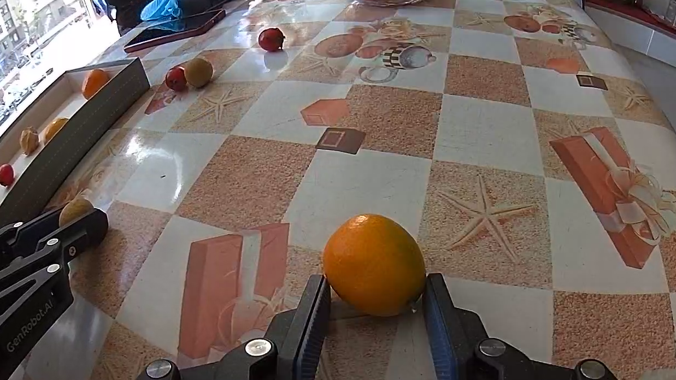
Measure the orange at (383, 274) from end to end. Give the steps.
Physical span ≈ 3.5 cm
Endpoints: (337, 228), (411, 302)
Span in the image = √((411 − 337)² + (302 − 228)²) = 105 px
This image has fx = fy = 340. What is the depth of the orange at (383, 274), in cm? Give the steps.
Depth = focal length × physical span ÷ span in the image = 340 × 3.5 ÷ 105 = 11.3 cm
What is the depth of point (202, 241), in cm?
14.8
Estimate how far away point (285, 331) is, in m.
0.08
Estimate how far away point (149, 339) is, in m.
0.11
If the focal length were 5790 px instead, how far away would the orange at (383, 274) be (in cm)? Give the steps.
Depth = focal length × physical span ÷ span in the image = 5790 × 3.5 ÷ 105 = 193.0 cm
